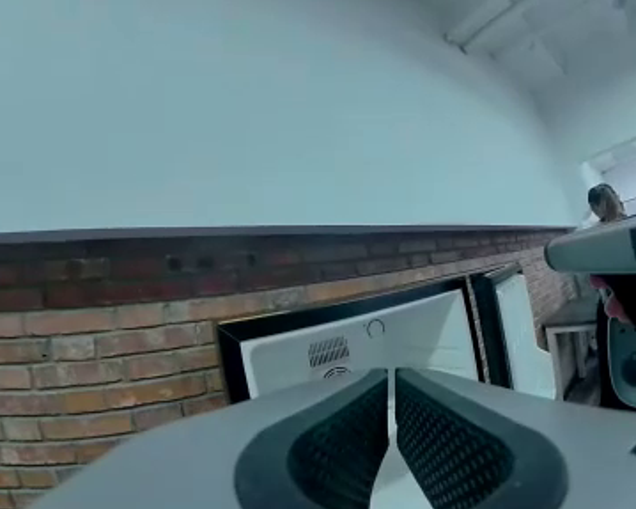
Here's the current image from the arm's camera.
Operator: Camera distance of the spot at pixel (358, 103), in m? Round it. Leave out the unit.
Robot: 0.83
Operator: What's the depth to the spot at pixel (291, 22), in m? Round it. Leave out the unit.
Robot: 0.77
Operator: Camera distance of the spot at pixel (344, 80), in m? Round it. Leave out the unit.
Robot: 0.82
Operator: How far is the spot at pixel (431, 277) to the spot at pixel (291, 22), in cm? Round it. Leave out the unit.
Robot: 108
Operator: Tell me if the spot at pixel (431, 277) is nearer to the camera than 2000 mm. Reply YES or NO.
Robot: YES.
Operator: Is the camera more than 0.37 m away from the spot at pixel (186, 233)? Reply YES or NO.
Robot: YES.
